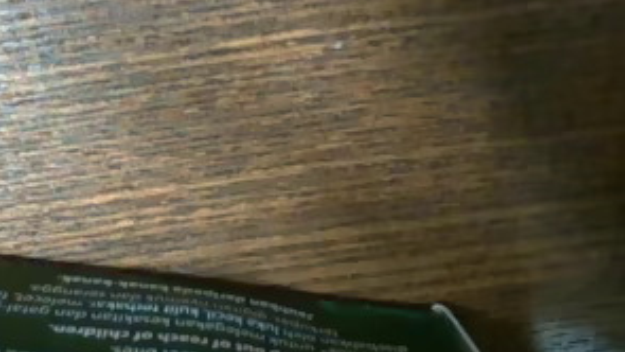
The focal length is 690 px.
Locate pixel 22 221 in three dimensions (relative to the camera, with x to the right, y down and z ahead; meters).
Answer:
(-0.035, 0.005, 0.079)

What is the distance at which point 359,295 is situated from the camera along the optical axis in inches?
3.48

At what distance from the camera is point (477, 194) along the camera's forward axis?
85 mm

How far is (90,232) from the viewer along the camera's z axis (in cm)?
8.1

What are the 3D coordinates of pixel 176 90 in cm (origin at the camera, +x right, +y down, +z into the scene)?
(-1.5, -0.9, 7.6)

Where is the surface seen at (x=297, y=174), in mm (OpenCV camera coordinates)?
(-2, 0, 81)

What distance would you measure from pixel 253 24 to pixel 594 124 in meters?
0.04

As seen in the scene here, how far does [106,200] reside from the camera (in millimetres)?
80

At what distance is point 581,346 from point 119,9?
0.243 feet

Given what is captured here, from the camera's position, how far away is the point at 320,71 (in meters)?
0.08

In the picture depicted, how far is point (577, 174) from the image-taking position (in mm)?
86

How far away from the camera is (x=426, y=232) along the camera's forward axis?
0.09 meters

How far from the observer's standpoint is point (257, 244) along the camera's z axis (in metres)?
0.08

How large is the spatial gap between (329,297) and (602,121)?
3.8 cm

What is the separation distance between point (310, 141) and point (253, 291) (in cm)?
2.0

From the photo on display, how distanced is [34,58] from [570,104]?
6.0 centimetres

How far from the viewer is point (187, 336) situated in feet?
0.24

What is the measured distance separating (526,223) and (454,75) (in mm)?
22
